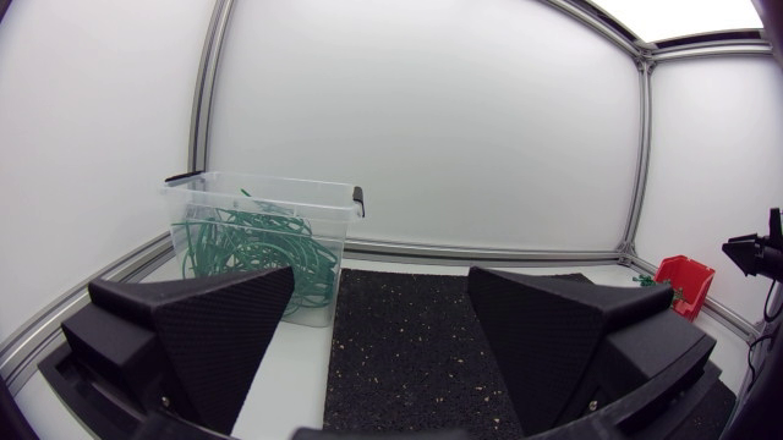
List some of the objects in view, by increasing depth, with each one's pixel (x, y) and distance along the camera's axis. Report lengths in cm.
clear plastic bin: [220, 221]; 29.6 cm
black speckled rubber mat: [410, 352]; 29.9 cm
green cable: [222, 241]; 30.5 cm

